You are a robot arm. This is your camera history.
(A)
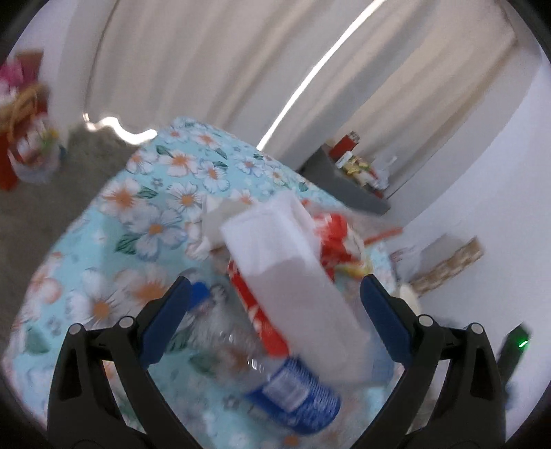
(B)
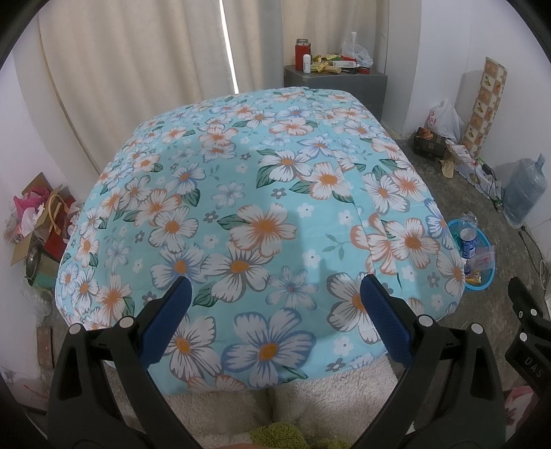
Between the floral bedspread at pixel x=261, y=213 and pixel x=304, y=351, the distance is 0.158 m.
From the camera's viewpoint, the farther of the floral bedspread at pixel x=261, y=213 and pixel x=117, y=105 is pixel x=117, y=105.
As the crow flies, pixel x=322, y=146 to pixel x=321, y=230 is 0.158 m.
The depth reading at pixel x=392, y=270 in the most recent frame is 0.197 m.
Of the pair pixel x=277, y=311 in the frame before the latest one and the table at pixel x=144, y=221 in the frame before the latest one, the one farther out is the table at pixel x=144, y=221 in the frame before the latest one.
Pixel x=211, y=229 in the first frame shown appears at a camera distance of 0.267 m.
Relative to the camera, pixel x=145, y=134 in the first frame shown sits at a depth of 1.017 m.
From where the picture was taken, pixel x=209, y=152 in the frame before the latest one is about 0.373 m away.
